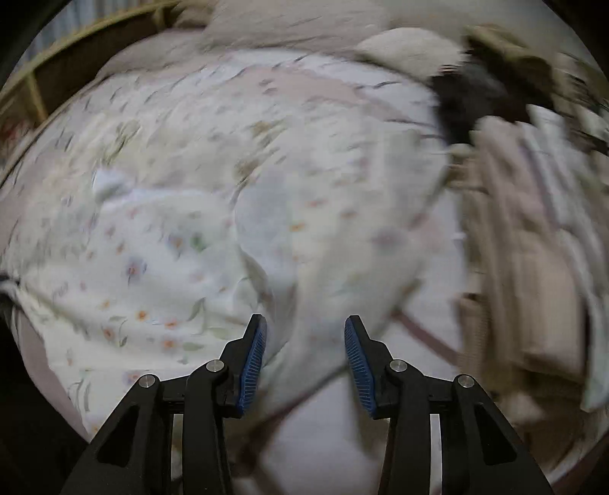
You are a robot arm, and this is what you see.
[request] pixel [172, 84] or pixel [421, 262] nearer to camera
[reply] Pixel [421, 262].
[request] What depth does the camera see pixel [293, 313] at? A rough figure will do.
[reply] Looks like 139mm.
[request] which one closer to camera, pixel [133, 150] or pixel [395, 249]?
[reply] The closer one is pixel [395, 249].
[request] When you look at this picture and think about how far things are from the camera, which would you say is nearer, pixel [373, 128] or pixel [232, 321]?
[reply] Pixel [232, 321] is closer to the camera.
